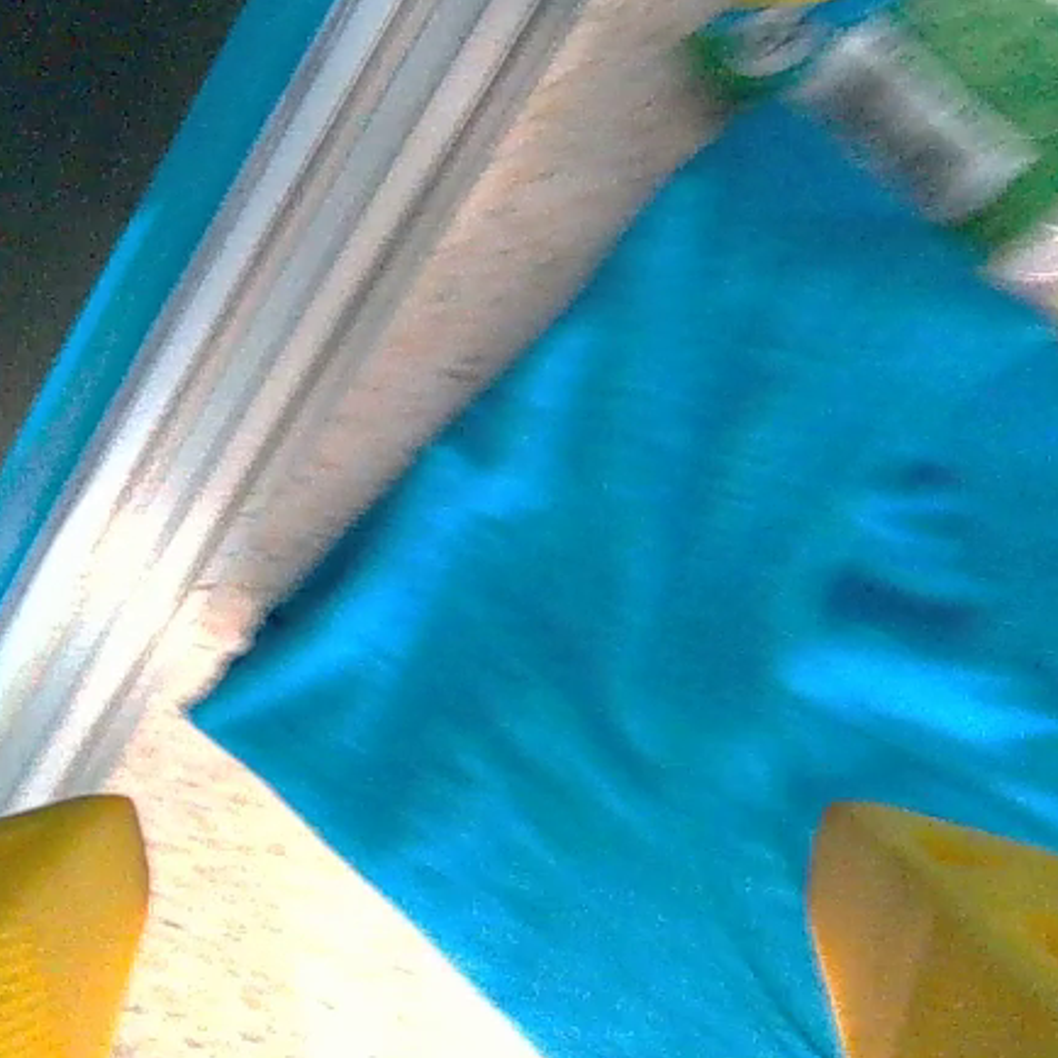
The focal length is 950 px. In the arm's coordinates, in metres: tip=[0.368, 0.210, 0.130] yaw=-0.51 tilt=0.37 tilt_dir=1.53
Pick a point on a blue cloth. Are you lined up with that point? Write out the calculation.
Blue cloth: at (793, 535)
Spot straight below the gripper: (556, 622)
Error right in the picture ≈ 0.041 m
Error up in the picture ≈ 0.019 m
Picture right, in the arm's axes = (cos(yaw), sin(yaw)) = (cos(-0.51), sin(-0.51)) = (0.873, -0.488)
Picture up, in the arm's axes = (-sin(yaw), cos(yaw)) = (0.488, 0.873)
Move = error right · picture right + error up · picture up = 0.041 · (0.873, -0.488) + 0.019 · (0.488, 0.873) = (0.045, -0.003) m
New position = tip + move = (0.368, 0.210) + (0.045, -0.003) = (0.413, 0.207) m
Length of the move = √(0.045² + (-0.003)²) = 0.045 m
Lined up (within 0.02 m)? 0.045 ≥ 0.02, so no
